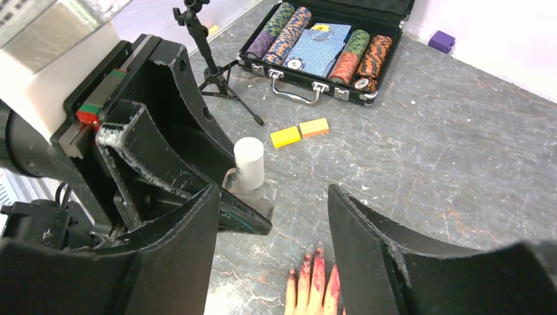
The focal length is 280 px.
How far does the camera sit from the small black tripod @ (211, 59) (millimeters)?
It's about 498 millimetres away.

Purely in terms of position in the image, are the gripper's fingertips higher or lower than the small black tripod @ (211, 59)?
In the image, the gripper's fingertips appear lower than the small black tripod @ (211, 59).

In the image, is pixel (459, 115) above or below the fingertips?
In the image, pixel (459, 115) is above the fingertips.

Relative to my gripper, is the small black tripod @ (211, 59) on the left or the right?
Left, no doubt.

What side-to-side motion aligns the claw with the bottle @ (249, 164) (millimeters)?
Maybe 13 millimetres to the left.

